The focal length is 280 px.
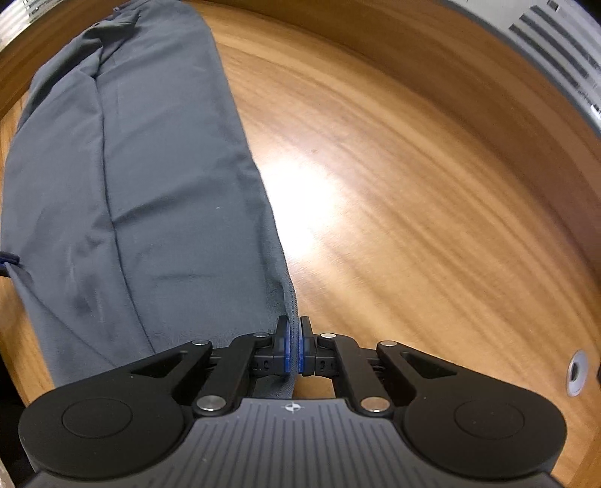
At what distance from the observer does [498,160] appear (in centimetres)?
22.8

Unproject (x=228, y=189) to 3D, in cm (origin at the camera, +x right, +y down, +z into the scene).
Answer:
(-4.9, -5.0, 20.5)

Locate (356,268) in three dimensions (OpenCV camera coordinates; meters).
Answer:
(0.044, 0.009, 0.194)

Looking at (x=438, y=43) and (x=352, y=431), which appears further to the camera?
(x=438, y=43)

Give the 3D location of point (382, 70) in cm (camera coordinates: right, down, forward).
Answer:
(9.9, -20.9, 25.4)

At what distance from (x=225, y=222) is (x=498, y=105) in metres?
0.281

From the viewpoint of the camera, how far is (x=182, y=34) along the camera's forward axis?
0.261 metres

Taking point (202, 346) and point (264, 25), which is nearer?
point (202, 346)

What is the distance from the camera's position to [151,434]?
4.1 centimetres

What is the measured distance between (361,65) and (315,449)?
334 millimetres

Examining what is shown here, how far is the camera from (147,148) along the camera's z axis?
21.3cm

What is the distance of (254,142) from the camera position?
0.222 meters

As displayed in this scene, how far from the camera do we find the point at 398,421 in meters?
0.050

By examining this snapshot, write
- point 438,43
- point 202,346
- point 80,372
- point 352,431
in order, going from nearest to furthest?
point 352,431 < point 202,346 < point 80,372 < point 438,43

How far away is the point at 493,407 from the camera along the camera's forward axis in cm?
4.6

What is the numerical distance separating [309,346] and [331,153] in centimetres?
17.1

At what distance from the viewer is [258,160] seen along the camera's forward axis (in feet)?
0.712

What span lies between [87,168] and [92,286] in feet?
0.383

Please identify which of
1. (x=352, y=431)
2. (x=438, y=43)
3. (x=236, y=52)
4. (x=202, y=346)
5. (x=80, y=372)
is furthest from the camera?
(x=236, y=52)

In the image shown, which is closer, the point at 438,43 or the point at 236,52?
the point at 438,43

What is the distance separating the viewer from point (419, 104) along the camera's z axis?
0.790ft

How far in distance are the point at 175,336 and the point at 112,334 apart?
0.170 ft

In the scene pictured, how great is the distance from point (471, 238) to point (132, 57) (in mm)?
437
